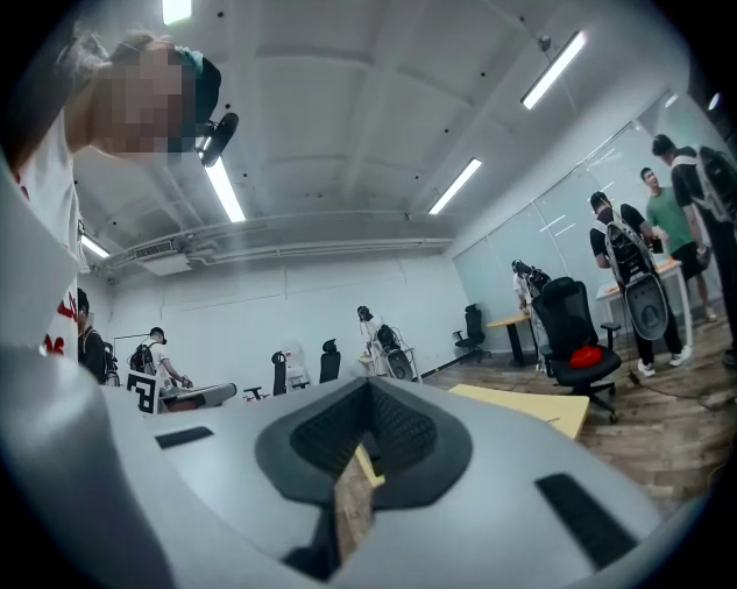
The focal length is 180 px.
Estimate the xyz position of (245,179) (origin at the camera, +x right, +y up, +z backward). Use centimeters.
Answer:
(-193.1, 178.0, -212.1)

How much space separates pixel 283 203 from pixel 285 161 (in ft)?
2.900

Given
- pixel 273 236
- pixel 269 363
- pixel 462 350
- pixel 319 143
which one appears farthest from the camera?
pixel 462 350

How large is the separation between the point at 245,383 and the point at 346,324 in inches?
78.08

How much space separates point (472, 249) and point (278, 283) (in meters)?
3.914

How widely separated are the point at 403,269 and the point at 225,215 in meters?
3.689

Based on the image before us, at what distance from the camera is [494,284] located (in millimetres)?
3025

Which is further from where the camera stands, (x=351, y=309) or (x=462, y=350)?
(x=462, y=350)

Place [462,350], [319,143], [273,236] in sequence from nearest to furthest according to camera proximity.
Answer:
[319,143]
[273,236]
[462,350]

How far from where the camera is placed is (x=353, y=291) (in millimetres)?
3316

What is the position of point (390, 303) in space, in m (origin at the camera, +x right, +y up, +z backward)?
(0.436, -0.173, -3.444)

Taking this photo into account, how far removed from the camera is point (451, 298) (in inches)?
151.22

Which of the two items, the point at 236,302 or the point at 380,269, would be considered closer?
the point at 236,302

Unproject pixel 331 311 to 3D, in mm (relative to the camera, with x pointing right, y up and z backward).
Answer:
(-663, -302, -3093)

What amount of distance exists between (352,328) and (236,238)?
2797mm

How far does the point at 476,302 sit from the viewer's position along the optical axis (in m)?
3.481

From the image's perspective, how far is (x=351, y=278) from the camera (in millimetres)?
3383

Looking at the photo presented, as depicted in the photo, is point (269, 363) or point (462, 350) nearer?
point (269, 363)

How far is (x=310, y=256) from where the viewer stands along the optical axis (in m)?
3.294

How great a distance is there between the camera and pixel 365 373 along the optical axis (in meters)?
2.938

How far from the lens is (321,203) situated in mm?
3131

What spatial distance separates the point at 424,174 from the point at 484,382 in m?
3.691

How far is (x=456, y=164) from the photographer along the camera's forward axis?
2563 mm
